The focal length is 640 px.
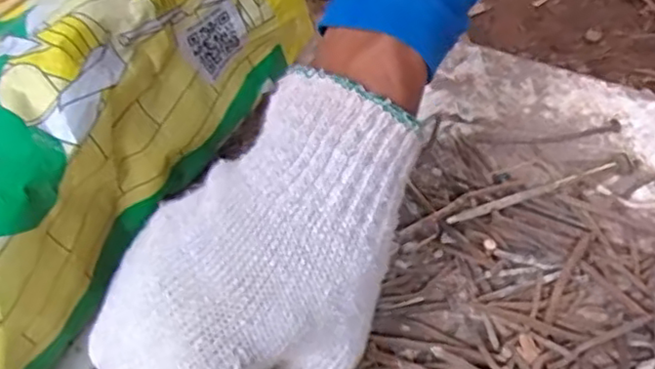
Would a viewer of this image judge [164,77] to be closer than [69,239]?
No

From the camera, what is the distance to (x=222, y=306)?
221 mm

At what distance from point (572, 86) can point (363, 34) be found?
0.177 m

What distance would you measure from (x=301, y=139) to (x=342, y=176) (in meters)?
0.023

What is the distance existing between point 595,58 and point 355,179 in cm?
30.2

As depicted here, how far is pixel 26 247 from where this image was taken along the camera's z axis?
0.243 m

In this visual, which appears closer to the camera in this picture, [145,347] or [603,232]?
[145,347]

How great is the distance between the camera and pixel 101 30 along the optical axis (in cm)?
27.1

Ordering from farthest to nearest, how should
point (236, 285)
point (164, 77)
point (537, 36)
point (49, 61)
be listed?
point (537, 36), point (164, 77), point (49, 61), point (236, 285)

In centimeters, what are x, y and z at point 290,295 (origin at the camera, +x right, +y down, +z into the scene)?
(-1.3, 3.8, 22.4)

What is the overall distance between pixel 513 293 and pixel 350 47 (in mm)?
136

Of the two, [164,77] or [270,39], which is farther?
[270,39]

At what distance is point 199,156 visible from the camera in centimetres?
33.3

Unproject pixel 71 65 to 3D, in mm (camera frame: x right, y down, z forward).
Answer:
(-107, -49, 260)

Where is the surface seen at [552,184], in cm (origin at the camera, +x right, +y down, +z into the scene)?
(11.3, -0.1, 33.1)

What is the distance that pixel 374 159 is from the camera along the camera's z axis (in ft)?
0.779

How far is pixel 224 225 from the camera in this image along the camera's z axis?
0.238 meters

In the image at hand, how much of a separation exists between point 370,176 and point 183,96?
0.415 feet

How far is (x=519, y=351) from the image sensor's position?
28.4cm

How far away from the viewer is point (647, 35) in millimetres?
465

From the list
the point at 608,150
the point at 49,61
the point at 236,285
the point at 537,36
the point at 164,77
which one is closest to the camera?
the point at 236,285

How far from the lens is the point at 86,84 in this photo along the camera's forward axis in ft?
0.857

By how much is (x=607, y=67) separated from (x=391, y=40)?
0.275m
